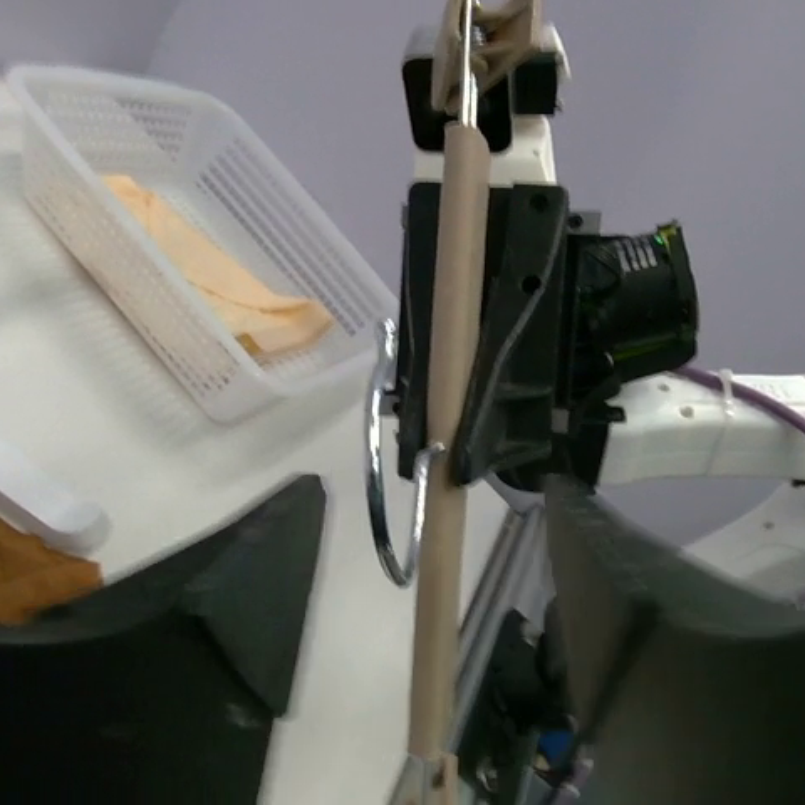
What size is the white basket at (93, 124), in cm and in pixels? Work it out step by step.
Real size ~ 35.2 cm
Opposite edges: (58, 68), (327, 387)
Size in the image = sqrt((327 - 58)**2 + (387 - 68)**2) = 417 px
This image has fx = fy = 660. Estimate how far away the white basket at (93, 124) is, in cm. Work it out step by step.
Distance from the camera = focal length * real size / size in the image = 660 * 35.2 / 417 = 55.7 cm
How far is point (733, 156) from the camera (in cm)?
64.6
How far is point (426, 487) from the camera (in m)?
0.193
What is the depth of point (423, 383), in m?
0.207
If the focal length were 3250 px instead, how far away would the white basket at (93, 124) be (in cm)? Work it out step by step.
Distance from the camera = focal length * real size / size in the image = 3250 * 35.2 / 417 = 274.3 cm
